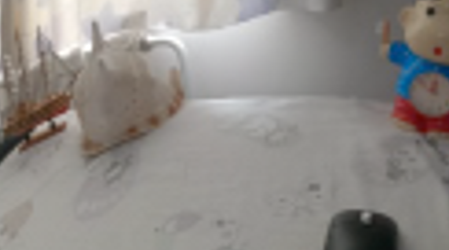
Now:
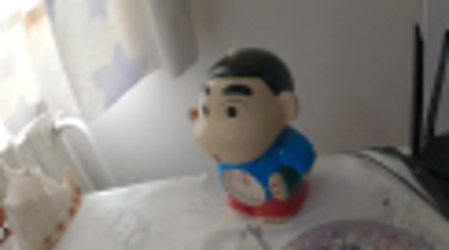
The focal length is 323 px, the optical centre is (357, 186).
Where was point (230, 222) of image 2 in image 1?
[400, 131]
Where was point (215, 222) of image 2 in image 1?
[384, 129]
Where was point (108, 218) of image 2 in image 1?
[232, 119]
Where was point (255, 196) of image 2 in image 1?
[435, 108]
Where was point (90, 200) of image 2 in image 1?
[196, 104]
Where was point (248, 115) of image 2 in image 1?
out of view
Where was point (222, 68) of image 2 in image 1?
out of view
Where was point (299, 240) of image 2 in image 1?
out of view
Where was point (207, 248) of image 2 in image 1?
[382, 148]
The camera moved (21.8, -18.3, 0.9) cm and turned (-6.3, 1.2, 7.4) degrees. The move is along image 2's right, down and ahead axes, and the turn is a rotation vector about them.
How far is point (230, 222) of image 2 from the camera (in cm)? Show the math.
In image 1: (400, 131)
Lens distortion: too large to triangulate
Depth ≈ 43.5 cm
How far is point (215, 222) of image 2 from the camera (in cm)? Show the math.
In image 1: (384, 129)
Lens distortion: too large to triangulate
Depth ≈ 43.3 cm
